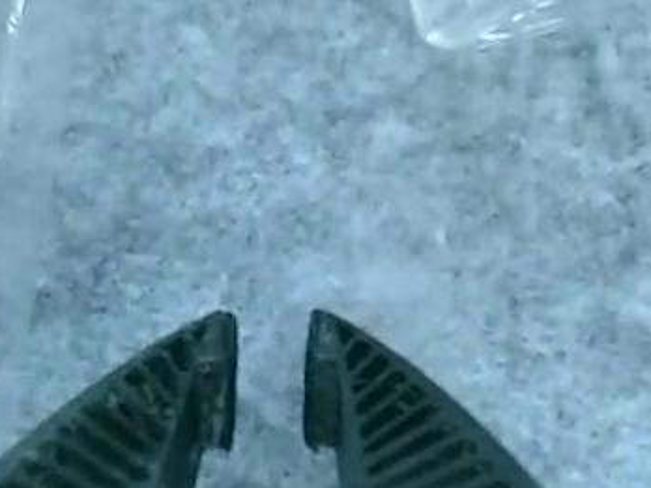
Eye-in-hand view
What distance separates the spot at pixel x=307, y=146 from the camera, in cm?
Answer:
13.8 cm
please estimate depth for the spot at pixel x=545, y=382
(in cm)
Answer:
14.2 cm
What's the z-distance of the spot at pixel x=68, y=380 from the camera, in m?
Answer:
0.133 m
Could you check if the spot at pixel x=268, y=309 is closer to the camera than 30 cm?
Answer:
yes
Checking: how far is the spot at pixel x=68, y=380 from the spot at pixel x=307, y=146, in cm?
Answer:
5.3 cm
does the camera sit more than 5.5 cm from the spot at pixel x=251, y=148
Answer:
yes
